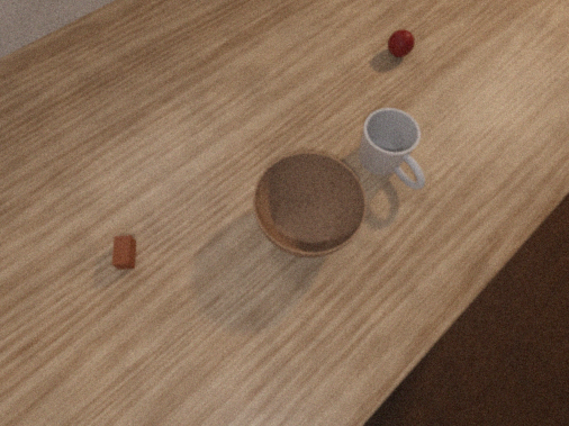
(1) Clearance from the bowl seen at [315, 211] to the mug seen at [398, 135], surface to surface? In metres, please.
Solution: Approx. 0.048 m
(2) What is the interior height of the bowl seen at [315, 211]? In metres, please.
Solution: Approx. 0.062 m
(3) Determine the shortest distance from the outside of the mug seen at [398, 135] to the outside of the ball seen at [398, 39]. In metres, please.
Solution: Approx. 0.149 m
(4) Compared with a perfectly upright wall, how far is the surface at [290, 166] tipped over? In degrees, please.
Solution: Approx. 14 deg
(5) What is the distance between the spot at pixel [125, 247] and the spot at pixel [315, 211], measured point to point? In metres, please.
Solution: Approx. 0.234 m
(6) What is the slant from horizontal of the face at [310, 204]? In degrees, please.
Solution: Approx. 0 deg
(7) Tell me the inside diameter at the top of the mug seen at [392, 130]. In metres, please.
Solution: Approx. 0.064 m
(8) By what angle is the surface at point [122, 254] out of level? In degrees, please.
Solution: Approx. 0 deg
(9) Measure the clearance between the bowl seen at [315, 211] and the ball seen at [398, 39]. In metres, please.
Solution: Approx. 0.253 m
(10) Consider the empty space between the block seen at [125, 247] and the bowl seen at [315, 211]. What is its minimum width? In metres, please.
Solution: Approx. 0.151 m
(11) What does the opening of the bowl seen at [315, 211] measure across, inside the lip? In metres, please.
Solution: Approx. 0.123 m
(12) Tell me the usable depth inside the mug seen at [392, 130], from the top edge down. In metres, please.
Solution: Approx. 0.058 m
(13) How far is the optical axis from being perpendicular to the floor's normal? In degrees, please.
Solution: Approx. 66 deg
